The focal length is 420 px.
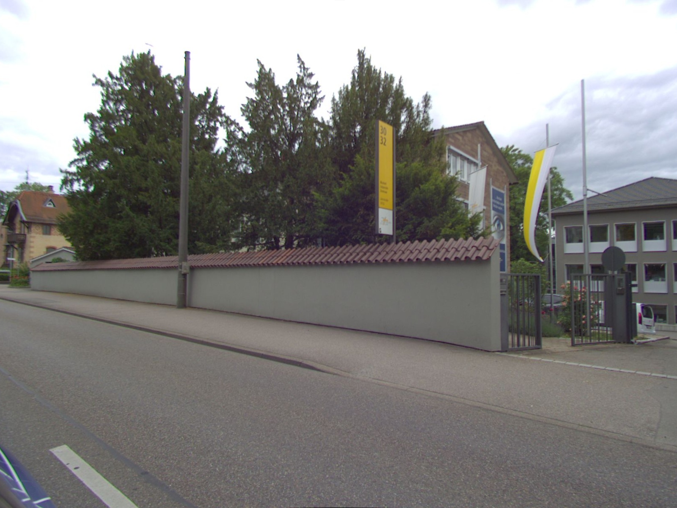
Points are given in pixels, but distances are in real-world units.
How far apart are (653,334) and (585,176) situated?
5.39 metres

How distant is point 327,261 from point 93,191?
21638 millimetres

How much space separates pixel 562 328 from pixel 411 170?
5.78m

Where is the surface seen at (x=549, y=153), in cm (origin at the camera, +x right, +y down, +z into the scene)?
(714, -331, 1421)

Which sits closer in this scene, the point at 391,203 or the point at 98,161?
the point at 391,203

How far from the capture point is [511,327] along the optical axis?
8.48 m

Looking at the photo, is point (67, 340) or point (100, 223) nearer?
point (67, 340)

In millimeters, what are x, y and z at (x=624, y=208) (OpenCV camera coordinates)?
(25531, -3891, 37384)

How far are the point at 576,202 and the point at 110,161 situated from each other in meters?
40.1

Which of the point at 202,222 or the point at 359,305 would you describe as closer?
the point at 359,305

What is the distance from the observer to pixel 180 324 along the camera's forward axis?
451 inches

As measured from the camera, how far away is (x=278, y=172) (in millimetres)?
16272

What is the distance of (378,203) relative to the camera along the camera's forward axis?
9778 mm

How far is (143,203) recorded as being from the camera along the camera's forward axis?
21135 mm

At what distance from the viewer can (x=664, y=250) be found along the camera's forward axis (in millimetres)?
35958

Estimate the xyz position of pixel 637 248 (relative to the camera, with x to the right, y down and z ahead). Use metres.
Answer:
(26.53, -0.45, 37.26)

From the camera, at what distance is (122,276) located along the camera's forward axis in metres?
19.6

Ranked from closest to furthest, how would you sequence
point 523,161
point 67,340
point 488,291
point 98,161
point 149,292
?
1. point 488,291
2. point 67,340
3. point 149,292
4. point 98,161
5. point 523,161

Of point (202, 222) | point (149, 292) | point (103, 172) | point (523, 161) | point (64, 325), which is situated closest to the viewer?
point (64, 325)

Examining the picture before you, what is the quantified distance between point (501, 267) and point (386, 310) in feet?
8.68

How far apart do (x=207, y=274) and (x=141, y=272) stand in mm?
5349

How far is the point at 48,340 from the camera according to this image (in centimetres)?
894

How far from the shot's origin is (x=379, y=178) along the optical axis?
36.7 feet
